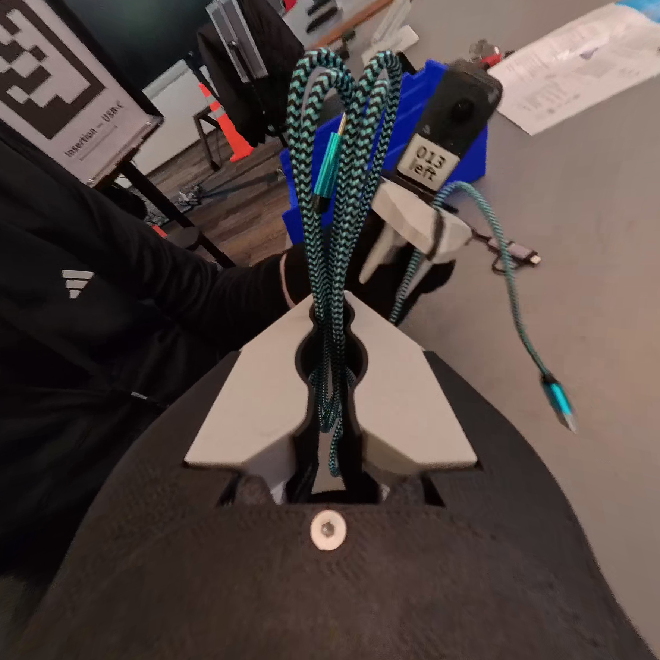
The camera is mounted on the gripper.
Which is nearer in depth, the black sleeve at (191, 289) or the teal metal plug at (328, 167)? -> the teal metal plug
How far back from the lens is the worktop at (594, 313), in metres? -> 0.256 metres
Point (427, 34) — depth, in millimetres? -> 856 millimetres
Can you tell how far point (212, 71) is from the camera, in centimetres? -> 169.8 centimetres
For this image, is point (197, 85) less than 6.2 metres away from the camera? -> yes
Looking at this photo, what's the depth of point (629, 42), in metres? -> 0.414 metres
